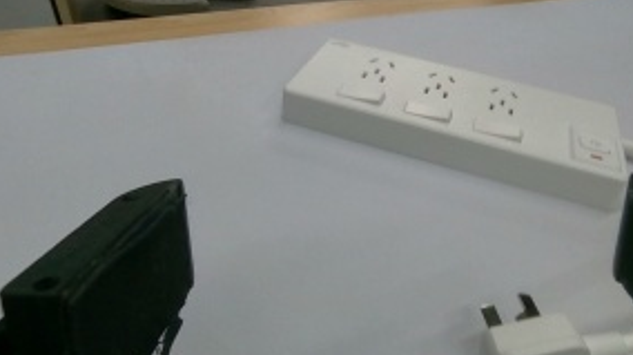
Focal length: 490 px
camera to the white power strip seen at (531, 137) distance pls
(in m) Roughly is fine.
0.29
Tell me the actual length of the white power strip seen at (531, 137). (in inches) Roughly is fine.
8
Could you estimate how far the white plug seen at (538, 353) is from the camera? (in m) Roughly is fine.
0.17
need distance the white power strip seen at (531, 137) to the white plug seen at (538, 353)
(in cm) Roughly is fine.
16
